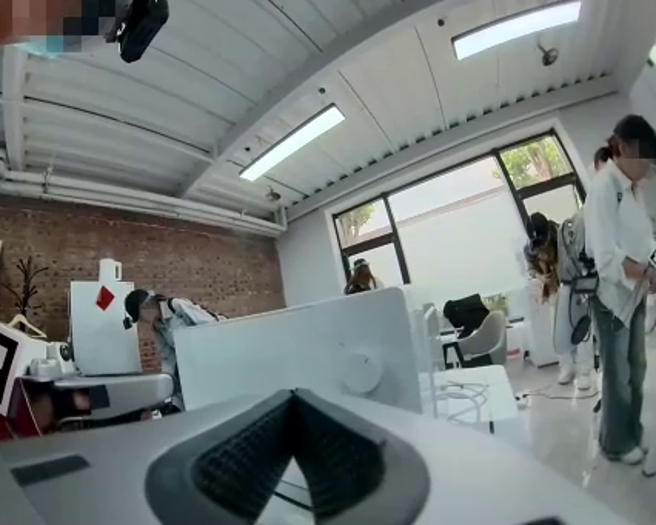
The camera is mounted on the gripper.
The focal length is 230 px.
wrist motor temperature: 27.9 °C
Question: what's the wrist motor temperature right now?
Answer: it's 27.9 °c

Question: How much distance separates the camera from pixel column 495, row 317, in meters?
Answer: Around 1.36m.

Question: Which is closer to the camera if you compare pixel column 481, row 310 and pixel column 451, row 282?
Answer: Pixel column 481, row 310.

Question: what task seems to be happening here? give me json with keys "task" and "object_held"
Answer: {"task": "unclear, no manipulation is visible", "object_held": null}

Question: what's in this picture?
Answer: a bright office-like room with a white ceiling, a brick wall, big windows and a few people standing or leaning around white desks, with dark gripper fingers in the foreground.

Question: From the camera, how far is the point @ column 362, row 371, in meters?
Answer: Around 0.19m.

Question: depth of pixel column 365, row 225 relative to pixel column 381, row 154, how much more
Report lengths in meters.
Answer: Around 0.55m.

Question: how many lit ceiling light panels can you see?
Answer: there are two lit light panels on the ceiling.

